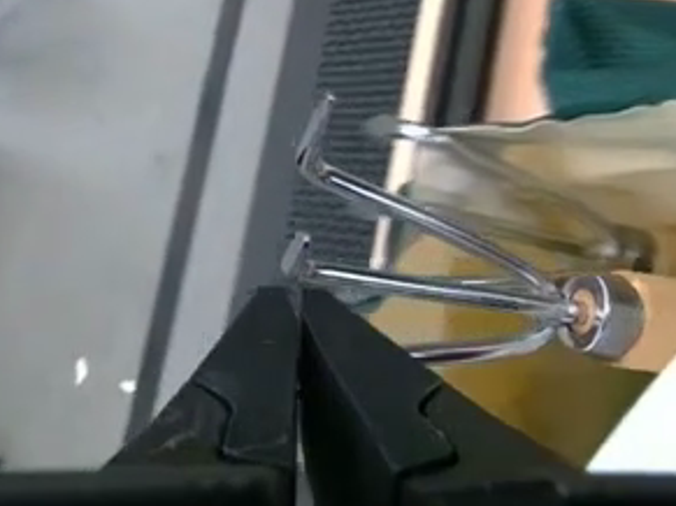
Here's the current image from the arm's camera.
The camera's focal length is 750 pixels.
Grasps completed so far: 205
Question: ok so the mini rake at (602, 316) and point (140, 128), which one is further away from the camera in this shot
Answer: Point (140, 128)

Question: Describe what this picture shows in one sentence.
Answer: Black gripper fingers are near a shiny metal hand rake with bent prongs, with a grey surface on the left and green fabric in the top right corner.

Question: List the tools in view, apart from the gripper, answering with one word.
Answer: Rake

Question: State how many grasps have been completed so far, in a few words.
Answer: 205 grasps

